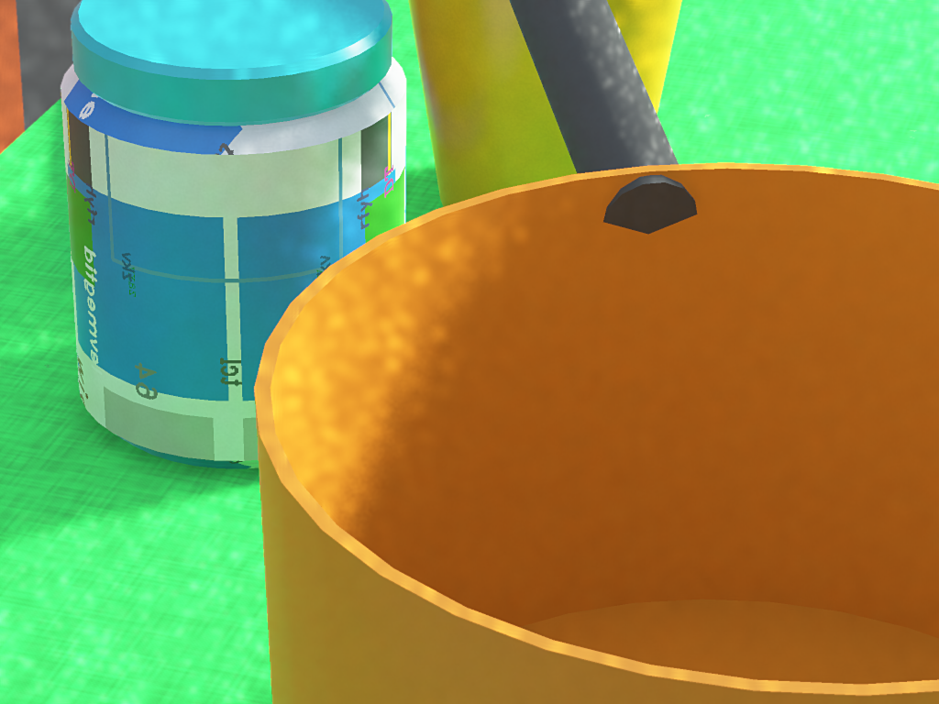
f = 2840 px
Give the depth of the jar located at [216, 197] relative to the camera.
A. 161 millimeters
B. 332 millimeters
C. 1421 millimeters
D. 687 millimeters
=> D
The point at [187, 492]: more than 360 millimeters from the lens or not?
A. No
B. Yes
=> B
If I'm looking through this camera, how far away is the point at [378, 702]?
A. 494 millimeters
B. 292 millimeters
=> A
is the point at [326, 548] closer than 300 millimeters to the camera
A. Yes
B. No
=> B
